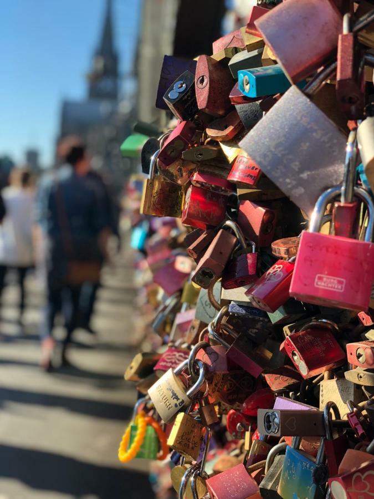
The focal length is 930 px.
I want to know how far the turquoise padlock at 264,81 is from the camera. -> 28.3 in
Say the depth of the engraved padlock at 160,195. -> 34.2 in
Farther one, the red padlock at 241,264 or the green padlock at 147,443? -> the green padlock
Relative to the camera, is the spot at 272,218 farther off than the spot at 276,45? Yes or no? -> yes
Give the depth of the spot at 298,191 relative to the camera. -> 26.3 in
